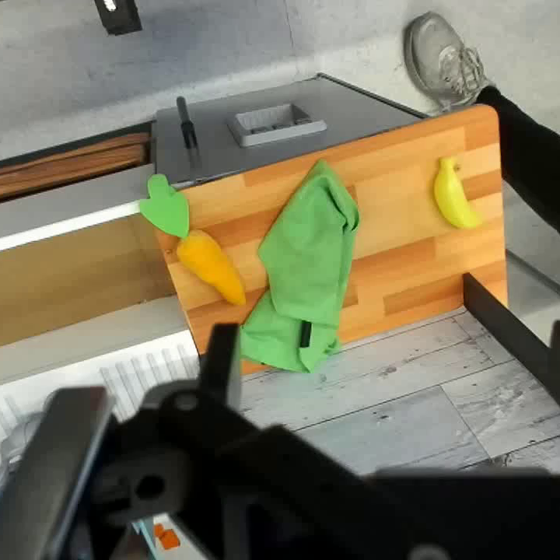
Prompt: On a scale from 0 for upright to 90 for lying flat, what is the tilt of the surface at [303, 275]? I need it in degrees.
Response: 76

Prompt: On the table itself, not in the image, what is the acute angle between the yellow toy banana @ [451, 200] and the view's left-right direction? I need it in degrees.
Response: 58

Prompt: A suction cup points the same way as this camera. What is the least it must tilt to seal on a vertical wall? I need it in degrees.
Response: 63

